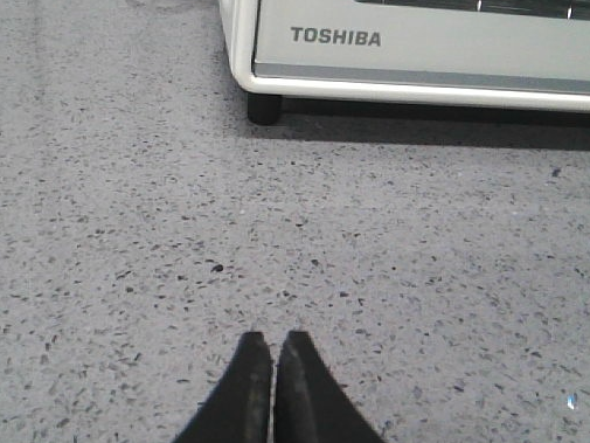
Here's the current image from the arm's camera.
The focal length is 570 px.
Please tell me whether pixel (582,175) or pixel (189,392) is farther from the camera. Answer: pixel (582,175)
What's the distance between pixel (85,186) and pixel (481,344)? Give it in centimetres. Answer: 16.3
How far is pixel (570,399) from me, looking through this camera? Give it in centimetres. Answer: 17.6
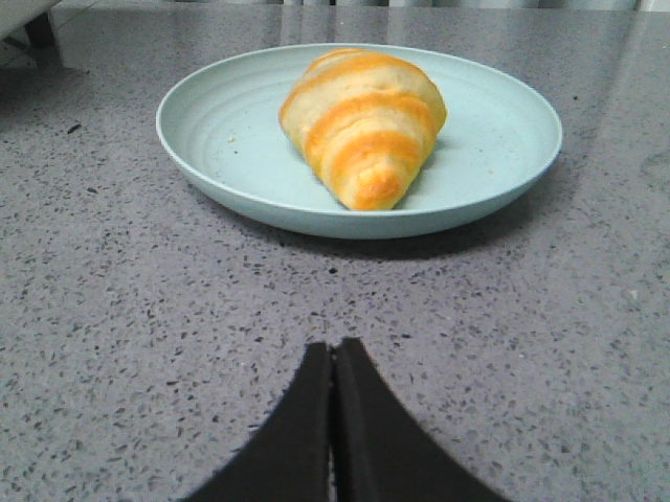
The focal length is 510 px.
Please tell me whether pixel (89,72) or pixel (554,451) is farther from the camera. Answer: pixel (89,72)
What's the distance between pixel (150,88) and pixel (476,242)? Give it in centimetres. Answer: 24.7
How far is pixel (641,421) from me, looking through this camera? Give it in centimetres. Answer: 15.5
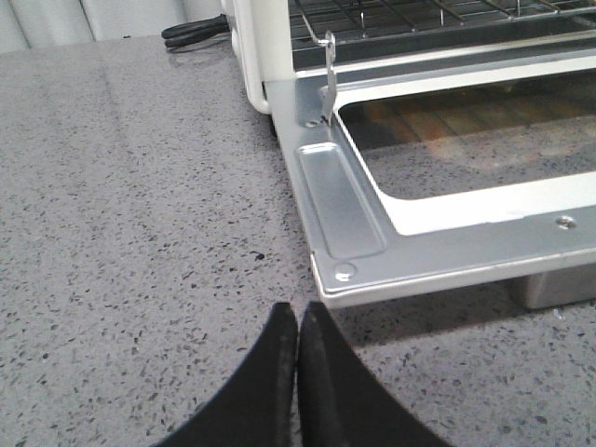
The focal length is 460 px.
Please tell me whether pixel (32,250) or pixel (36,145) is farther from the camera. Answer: pixel (36,145)
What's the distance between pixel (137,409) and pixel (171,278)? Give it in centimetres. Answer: 6.0
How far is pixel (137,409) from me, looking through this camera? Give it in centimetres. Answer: 15.5
